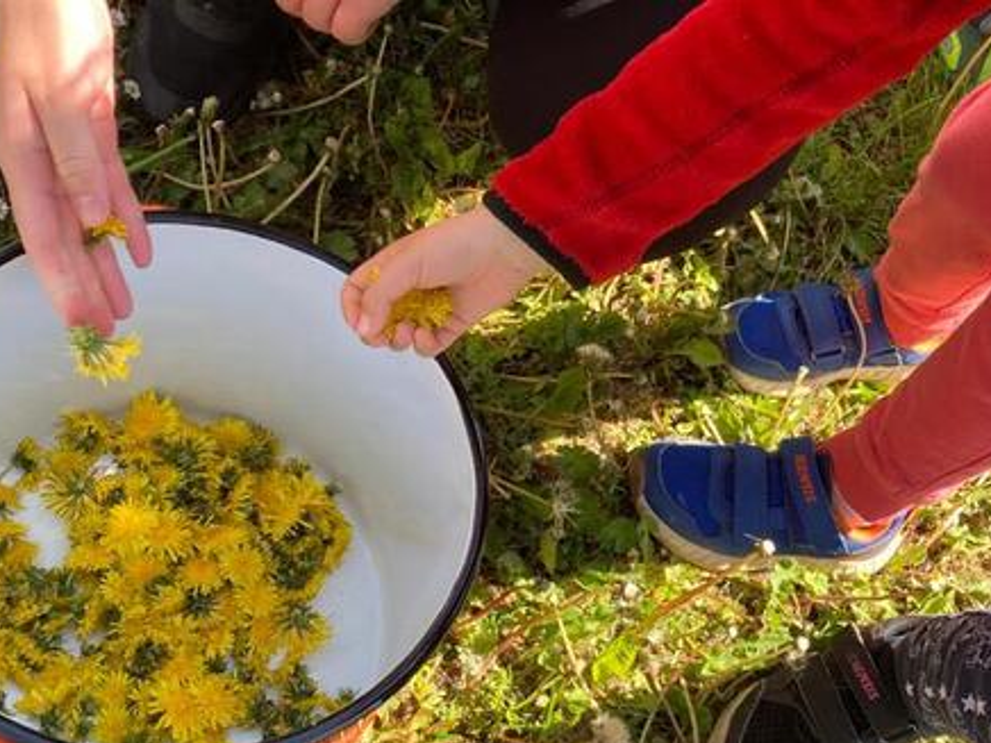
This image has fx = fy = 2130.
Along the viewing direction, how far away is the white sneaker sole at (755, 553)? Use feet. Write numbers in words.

Five feet

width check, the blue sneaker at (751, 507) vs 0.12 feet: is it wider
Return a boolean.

True

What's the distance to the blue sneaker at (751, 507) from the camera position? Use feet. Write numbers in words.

Five feet

